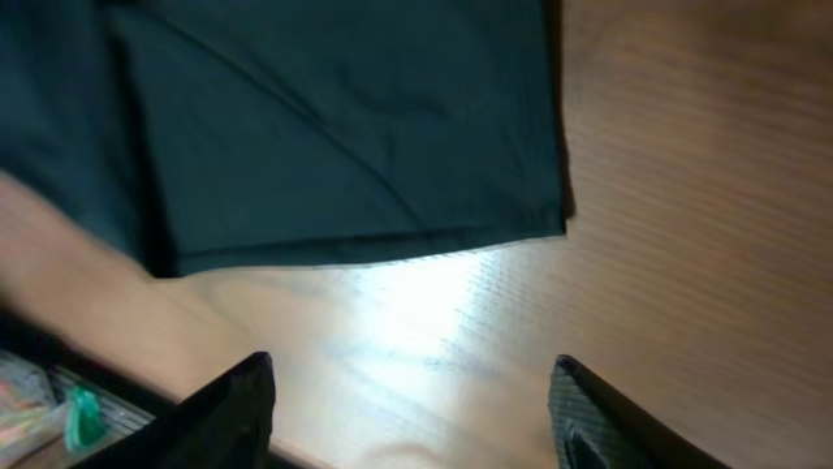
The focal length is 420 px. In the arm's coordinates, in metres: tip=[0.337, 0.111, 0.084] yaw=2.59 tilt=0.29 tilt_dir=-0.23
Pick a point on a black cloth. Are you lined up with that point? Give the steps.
Black cloth: pixel (250, 132)
Where the gripper would land: (475, 208)
Gap right in the image ≈ -0.104 m
Gap up in the image ≈ 0.023 m
Image right, in the arm's axes = (cos(yaw), sin(yaw)) = (cos(2.59), sin(2.59)) = (-0.852, 0.524)
Image up, in the arm's axes = (-sin(yaw), cos(yaw)) = (-0.524, -0.852)
Move = gap right * image right + gap up * image up = -0.104 * (-0.852, 0.524) + 0.023 * (-0.524, -0.852) = (0.077, -0.074) m
Goal = tip + move = (0.337, 0.111) + (0.077, -0.074) = (0.414, 0.037) m
Distance to move = sqrt(0.077^2 + (-0.074)^2) = 0.107 m
Lined up (within 0.02 m)? 0.107 >= 0.02, so no
